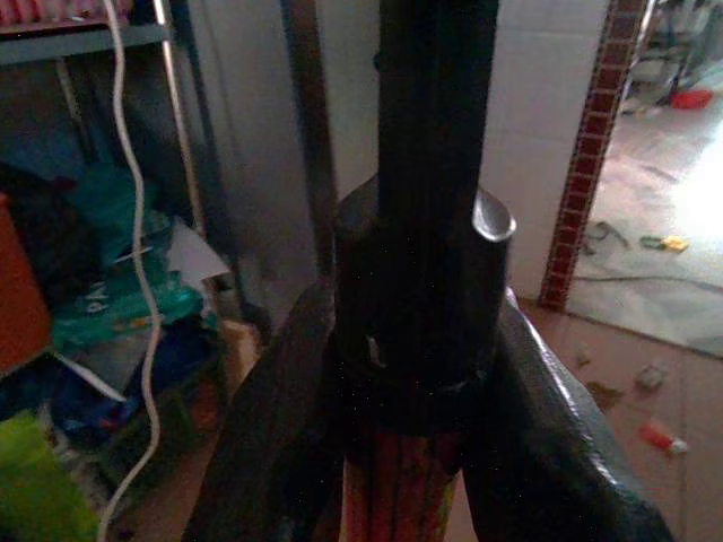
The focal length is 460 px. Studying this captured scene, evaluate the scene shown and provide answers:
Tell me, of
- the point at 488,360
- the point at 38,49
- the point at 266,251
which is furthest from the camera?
the point at 266,251

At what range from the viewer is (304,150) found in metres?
0.71

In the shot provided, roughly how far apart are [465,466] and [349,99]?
0.70 metres

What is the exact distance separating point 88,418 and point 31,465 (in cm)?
8.8

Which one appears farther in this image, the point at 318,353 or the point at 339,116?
the point at 339,116

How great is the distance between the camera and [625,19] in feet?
3.14

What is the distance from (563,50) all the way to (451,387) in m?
1.19

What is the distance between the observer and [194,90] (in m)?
0.76

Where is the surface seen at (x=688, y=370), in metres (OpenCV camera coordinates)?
(0.804, 0.256, 1.142)

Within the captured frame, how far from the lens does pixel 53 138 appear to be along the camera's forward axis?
2.873 feet

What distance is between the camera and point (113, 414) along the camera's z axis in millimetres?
741

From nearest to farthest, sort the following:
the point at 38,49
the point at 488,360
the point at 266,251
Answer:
the point at 488,360 → the point at 38,49 → the point at 266,251

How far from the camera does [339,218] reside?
0.06m

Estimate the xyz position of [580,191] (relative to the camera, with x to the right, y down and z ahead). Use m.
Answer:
(0.544, -0.195, 1.164)

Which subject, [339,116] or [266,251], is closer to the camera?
[339,116]

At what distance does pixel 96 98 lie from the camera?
90.2 centimetres

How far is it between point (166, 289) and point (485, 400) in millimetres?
690

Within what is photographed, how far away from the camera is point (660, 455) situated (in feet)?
3.12

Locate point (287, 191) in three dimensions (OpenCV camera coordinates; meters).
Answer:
(-0.130, -0.129, 0.775)

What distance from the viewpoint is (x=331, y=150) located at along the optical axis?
0.70m

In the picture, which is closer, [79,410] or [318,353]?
[318,353]

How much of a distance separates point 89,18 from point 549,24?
914 millimetres

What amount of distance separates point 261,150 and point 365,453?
74.0cm
